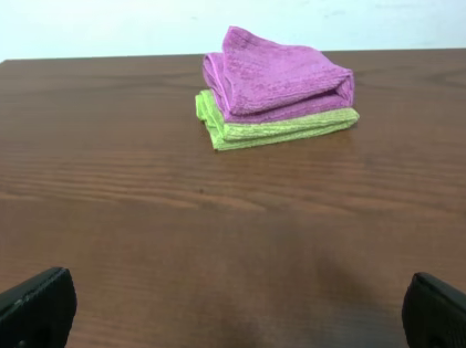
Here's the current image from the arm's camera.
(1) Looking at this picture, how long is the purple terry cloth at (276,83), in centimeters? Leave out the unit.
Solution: 15.9
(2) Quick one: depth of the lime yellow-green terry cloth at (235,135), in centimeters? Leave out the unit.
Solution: 37.0
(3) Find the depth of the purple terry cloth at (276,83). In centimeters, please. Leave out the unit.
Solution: 36.8
